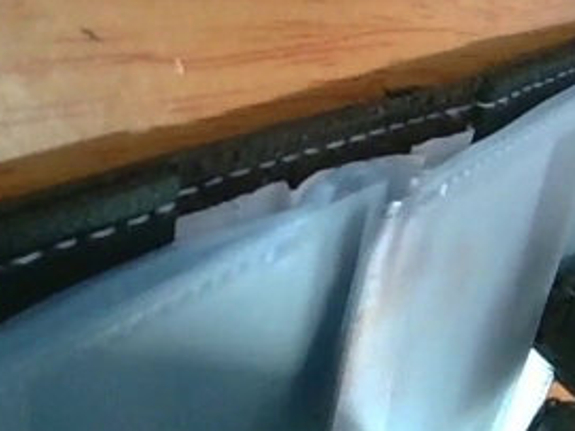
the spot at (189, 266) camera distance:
65 millimetres
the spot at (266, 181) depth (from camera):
73 millimetres
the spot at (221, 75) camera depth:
67 millimetres
